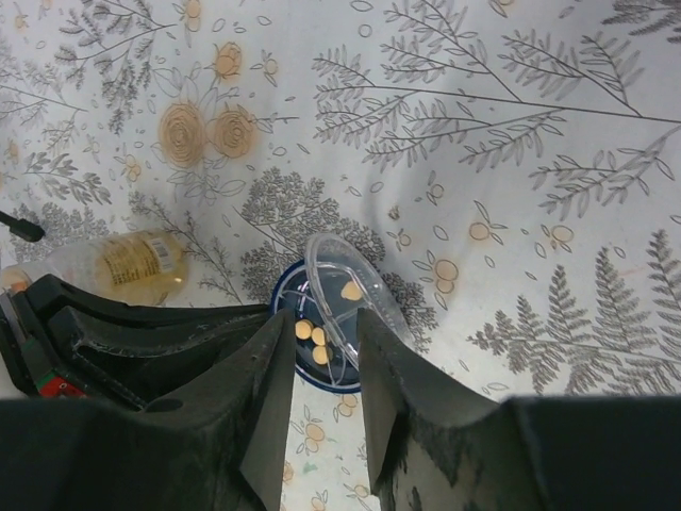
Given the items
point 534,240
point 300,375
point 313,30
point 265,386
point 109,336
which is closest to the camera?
point 265,386

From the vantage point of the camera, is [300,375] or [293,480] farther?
[293,480]

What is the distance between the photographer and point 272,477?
0.307 feet

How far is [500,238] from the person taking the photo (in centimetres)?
20.6

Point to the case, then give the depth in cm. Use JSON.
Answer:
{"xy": [324, 331], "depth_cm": 24.2}

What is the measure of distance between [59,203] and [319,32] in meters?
0.25

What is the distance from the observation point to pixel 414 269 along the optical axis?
22.8cm

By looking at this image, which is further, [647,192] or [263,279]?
[263,279]

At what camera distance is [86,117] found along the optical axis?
1.044ft

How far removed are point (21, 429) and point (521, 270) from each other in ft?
0.66

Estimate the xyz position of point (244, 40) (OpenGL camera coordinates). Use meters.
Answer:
(-0.052, 0.116, -0.247)

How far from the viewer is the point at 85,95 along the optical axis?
1.029 ft

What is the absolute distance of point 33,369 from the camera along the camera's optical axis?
6.19 inches

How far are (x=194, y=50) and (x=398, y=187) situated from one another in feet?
0.48

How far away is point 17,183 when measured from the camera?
0.37 metres

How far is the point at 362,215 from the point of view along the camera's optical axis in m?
0.23

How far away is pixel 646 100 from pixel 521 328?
10.2 centimetres

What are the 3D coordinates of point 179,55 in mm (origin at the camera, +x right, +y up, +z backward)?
(-96, 118, -270)
